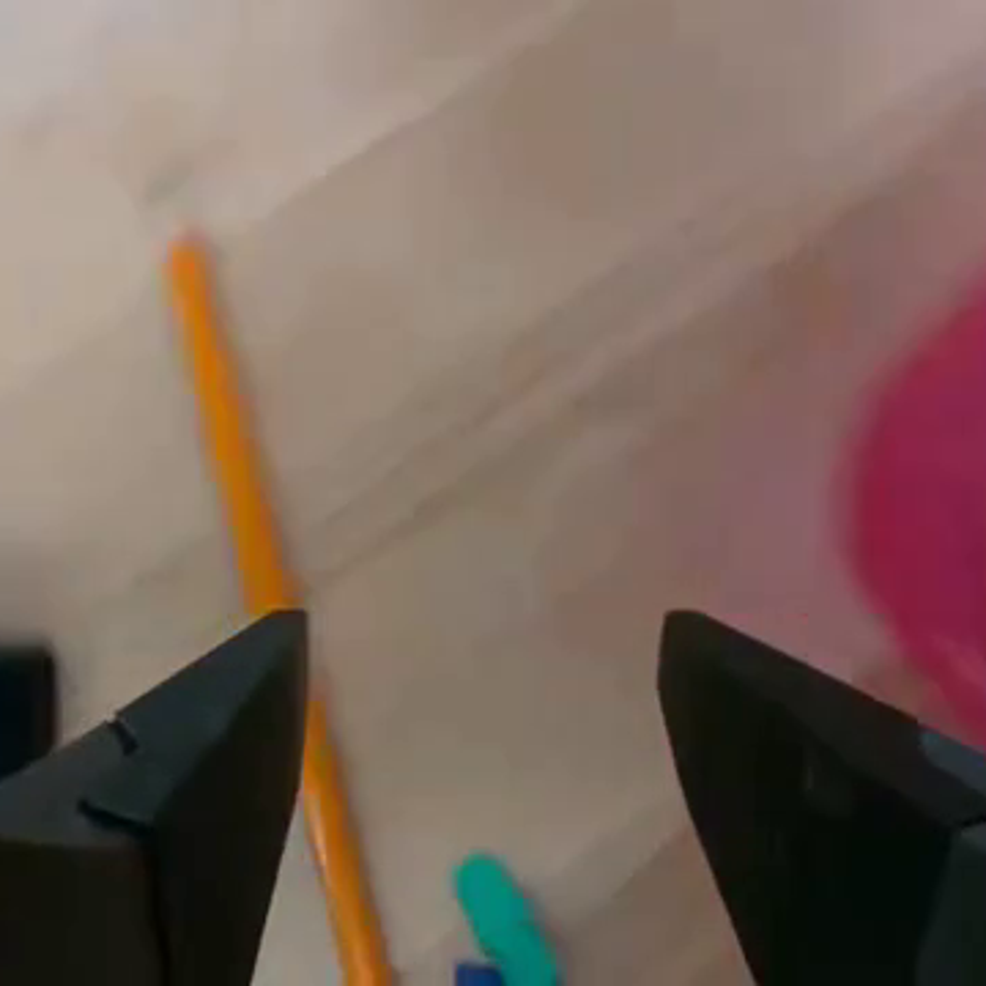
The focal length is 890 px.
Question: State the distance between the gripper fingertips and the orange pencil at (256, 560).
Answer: 0.077 m

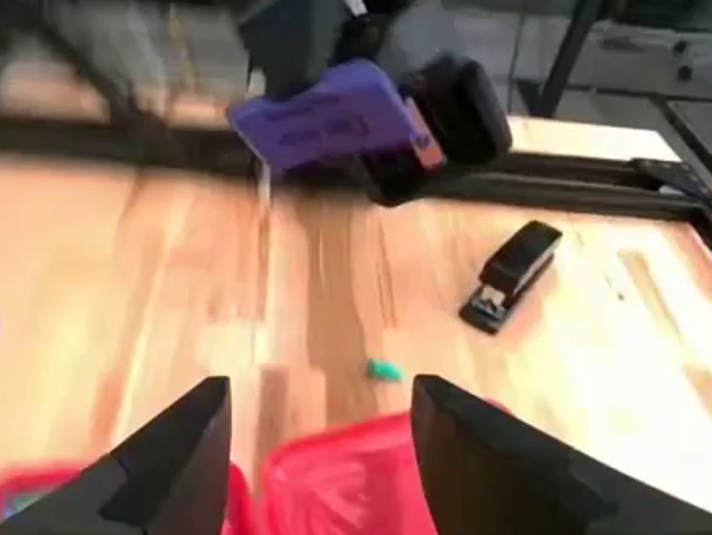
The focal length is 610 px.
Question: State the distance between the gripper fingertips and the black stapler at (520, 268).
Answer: 0.372 m

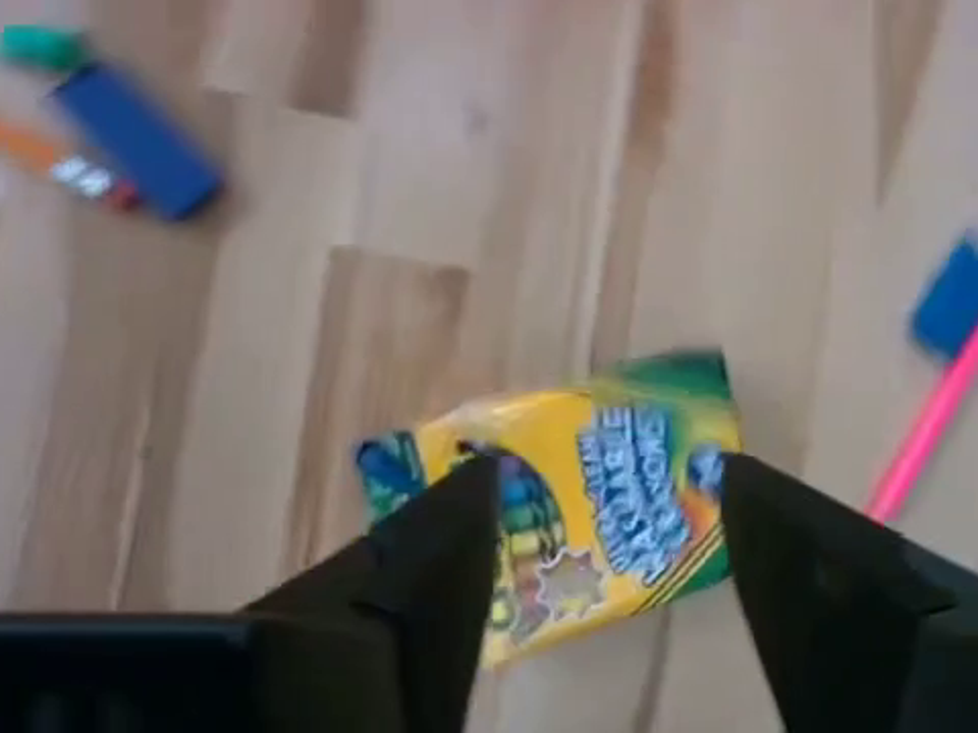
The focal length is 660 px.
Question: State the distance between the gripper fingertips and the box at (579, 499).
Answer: 0.087 m

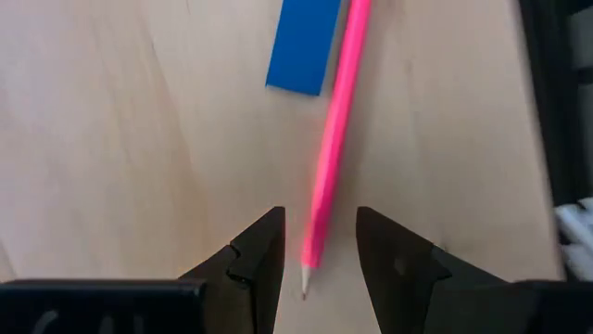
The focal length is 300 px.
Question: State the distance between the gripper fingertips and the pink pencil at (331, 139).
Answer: 0.032 m

